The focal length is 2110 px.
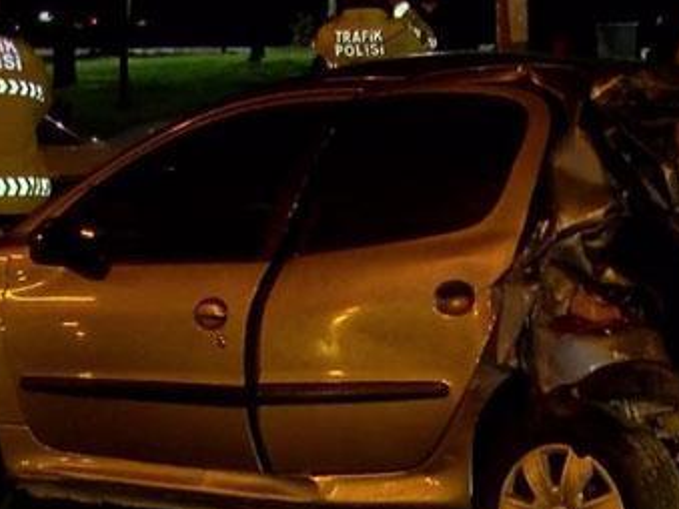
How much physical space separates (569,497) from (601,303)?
1.75 ft

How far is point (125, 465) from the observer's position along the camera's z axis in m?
6.63

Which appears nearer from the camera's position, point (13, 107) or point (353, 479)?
point (353, 479)

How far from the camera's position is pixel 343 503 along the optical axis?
6.10 m

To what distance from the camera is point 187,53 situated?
50305mm

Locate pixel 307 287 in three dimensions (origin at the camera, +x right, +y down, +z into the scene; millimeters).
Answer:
(-93, 96, 6113)

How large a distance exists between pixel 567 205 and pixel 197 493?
153 centimetres

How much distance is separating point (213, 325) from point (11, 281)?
0.91 meters

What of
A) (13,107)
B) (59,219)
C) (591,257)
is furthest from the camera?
(13,107)

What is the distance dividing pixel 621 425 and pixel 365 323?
78 cm

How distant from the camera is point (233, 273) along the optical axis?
6.30 metres

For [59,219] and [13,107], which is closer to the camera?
[59,219]

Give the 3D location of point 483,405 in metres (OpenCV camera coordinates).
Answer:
(0.40, 0.42, 5.85)

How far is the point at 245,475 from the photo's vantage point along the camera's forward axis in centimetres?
631

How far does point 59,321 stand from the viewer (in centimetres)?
669

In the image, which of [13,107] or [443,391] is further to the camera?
[13,107]

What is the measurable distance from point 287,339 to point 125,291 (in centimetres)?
69

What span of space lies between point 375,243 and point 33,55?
289 cm

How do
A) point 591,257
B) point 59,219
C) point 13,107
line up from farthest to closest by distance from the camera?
point 13,107 → point 59,219 → point 591,257

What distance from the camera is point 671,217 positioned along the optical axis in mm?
5780

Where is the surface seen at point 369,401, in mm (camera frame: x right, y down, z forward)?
(85, 417, 5987)

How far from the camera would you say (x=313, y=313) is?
608 cm

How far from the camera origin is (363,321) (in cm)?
597
